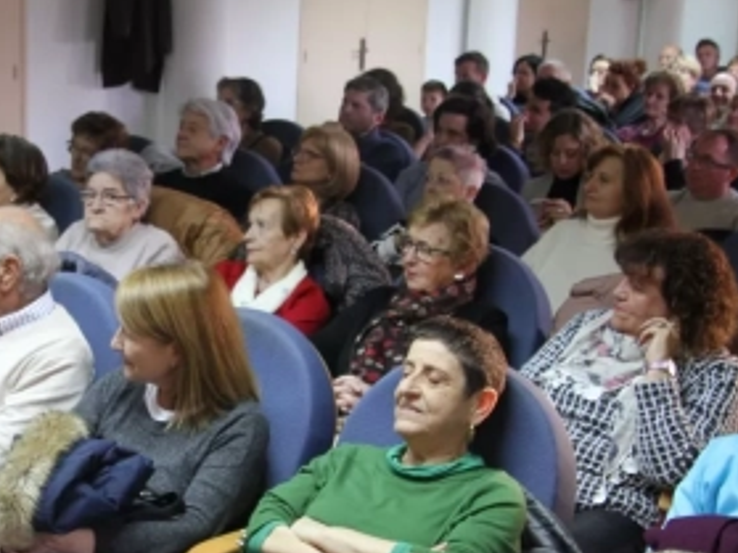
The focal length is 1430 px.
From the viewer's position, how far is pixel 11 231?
3.09 meters

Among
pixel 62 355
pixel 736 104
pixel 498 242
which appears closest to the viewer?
pixel 62 355

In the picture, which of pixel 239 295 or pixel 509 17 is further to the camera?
pixel 509 17

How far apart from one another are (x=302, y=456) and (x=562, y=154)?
10.7ft

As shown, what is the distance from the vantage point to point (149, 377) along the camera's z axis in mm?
2780

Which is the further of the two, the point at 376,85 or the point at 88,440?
the point at 376,85

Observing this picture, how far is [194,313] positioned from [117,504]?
0.42 m

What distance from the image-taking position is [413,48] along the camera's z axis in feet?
36.2

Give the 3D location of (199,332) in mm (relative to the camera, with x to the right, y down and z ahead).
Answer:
(-324, 107, 2741)

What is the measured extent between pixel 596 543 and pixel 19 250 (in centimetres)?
136

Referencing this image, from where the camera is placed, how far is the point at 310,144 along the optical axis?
5155 millimetres

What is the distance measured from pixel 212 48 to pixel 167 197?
374 cm

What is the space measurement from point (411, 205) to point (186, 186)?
912 millimetres

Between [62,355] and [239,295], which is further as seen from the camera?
[239,295]

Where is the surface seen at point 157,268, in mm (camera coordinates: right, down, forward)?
(-418, -16, 2816)

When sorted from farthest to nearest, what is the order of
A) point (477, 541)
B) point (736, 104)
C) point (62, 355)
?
point (736, 104) → point (62, 355) → point (477, 541)

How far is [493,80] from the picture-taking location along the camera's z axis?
11605 mm

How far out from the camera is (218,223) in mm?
4716

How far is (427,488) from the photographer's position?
250 cm

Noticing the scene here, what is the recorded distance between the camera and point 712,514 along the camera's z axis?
242 centimetres

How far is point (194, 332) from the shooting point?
274 centimetres

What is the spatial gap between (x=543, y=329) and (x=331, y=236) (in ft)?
2.32

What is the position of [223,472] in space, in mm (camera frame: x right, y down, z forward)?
(-273, 370, 2690)
